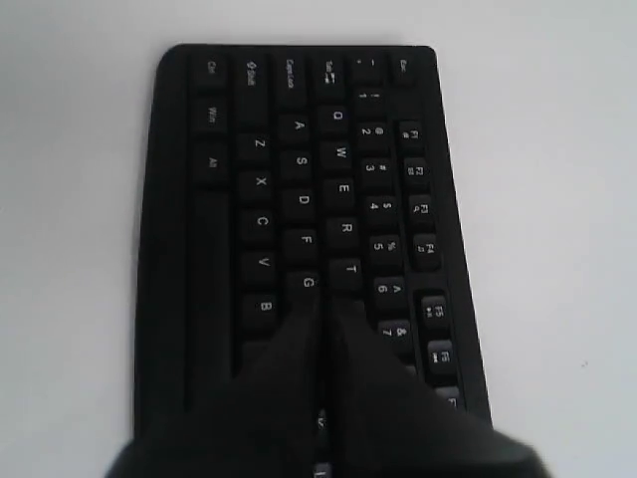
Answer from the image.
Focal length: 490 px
Centring the space bar horizontally in the photo means moving it to the right.
Vertical direction in the photo, the space bar to the keyboard at column 300, row 164: up.
